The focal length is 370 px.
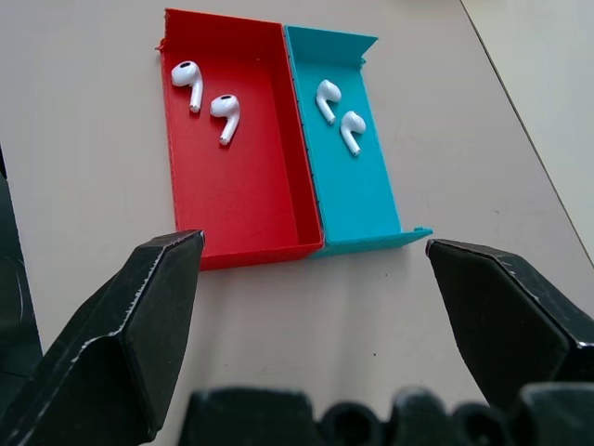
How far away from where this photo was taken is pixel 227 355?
0.613 ft

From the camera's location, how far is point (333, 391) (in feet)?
0.651

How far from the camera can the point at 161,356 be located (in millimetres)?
70

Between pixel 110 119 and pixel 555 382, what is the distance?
0.740 ft

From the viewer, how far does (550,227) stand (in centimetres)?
29.8

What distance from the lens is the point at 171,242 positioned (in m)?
0.083

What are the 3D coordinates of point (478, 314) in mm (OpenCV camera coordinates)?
(41, 20, 79)

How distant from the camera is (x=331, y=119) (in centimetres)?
25.2

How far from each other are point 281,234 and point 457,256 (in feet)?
0.446

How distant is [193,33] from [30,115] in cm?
10.2

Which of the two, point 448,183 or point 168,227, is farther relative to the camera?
point 448,183

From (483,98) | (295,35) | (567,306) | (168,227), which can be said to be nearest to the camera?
(567,306)

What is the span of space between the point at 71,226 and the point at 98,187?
0.025 meters

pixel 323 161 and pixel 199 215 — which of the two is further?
pixel 323 161

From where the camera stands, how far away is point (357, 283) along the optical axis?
8.79 inches

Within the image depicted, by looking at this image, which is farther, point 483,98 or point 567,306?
point 483,98

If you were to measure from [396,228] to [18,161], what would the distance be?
0.723 feet

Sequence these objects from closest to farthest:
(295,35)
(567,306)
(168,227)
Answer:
(567,306) < (168,227) < (295,35)

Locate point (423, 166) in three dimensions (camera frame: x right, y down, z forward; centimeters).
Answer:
(9.8, -4.1, 27.4)

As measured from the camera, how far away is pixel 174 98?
0.223 meters

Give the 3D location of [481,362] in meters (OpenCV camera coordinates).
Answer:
(0.041, 0.031, 0.079)

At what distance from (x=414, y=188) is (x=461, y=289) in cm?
18.9

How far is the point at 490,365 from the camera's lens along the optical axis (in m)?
0.076
